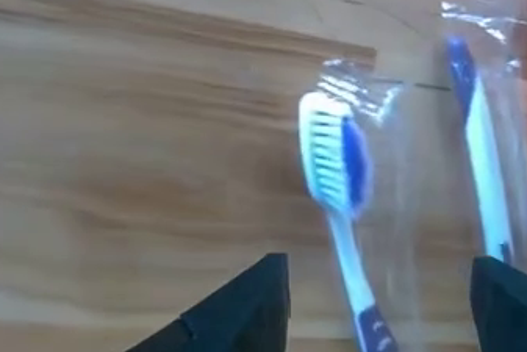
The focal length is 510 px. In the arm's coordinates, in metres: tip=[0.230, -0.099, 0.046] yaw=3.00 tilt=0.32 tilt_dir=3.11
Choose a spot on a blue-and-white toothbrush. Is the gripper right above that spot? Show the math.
Blue-and-white toothbrush: at (333, 144)
Going straight down, the gripper lands at: (324, 218)
Offset right in the image ≈ 0.001 m
Offset up in the image ≈ 0.022 m
Image right, in the arm's axes = (cos(yaw), sin(yaw)) = (cos(3.00), sin(3.00)) = (-0.990, 0.141)
Image up, in the arm's axes = (-sin(yaw), cos(yaw)) = (-0.141, -0.990)
Move = offset right · image right + offset up · image up = 0.001 · (-0.990, 0.141) + 0.022 · (-0.141, -0.990) = (-0.004, -0.022) m
New position = tip + move = (0.230, -0.099) + (-0.004, -0.022) = (0.226, -0.121) m
Distance to move = √((-0.004)² + (-0.022)²) = 0.022 m
Lined up (within 0.02 m)? 0.022 ≥ 0.02, so no
